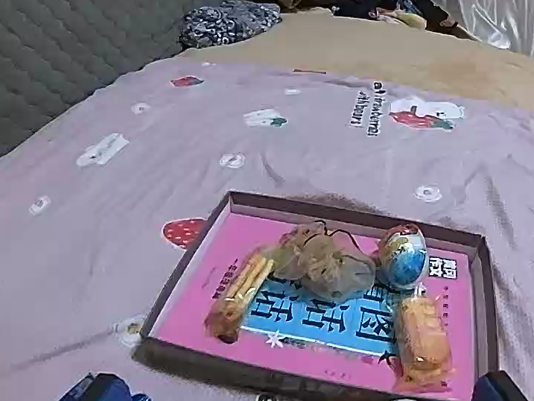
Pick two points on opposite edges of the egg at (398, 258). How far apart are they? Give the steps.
Actual span: about 5.3 cm
Edge pixels: (375, 261), (427, 255)
Span in the image = sqrt((427 - 375)^2 + (261 - 255)^2) = 52 px
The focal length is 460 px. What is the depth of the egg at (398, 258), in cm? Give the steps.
Distance from the camera = focal length * actual span / span in the image = 460 * 5.3 / 52 = 46.9 cm
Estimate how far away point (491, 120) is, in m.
0.819
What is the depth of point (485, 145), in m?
0.723
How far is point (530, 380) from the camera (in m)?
0.376
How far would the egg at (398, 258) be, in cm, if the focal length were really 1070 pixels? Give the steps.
Distance from the camera = focal length * actual span / span in the image = 1070 * 5.3 / 52 = 109.1 cm
